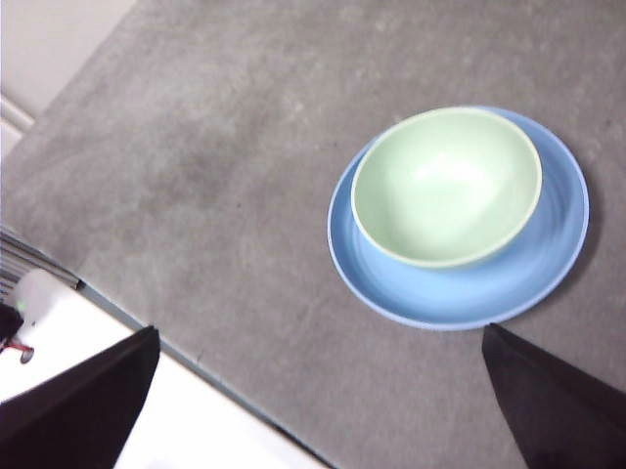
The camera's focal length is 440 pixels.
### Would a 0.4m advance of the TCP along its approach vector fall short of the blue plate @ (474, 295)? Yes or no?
no

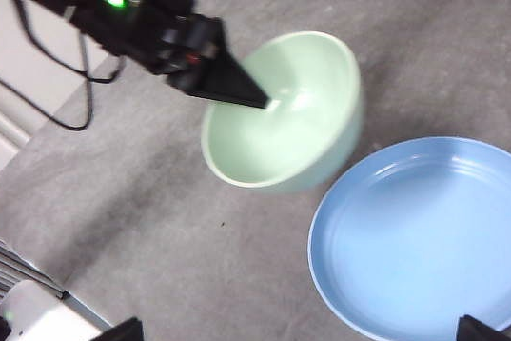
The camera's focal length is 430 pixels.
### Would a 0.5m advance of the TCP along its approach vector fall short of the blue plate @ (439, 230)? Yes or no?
no

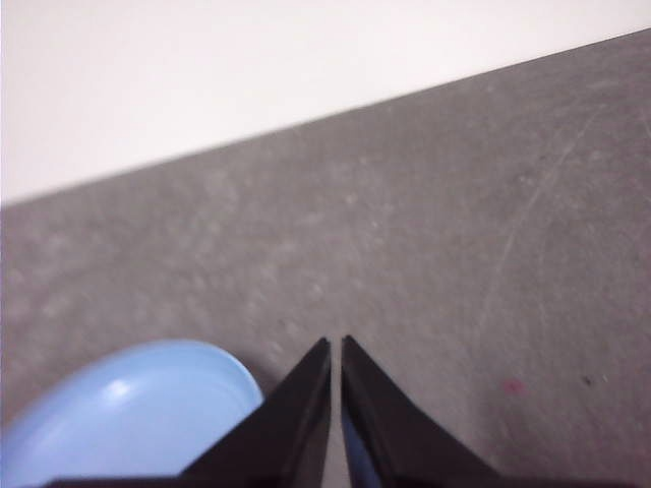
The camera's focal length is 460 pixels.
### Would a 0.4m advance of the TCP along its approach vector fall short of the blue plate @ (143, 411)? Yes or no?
no

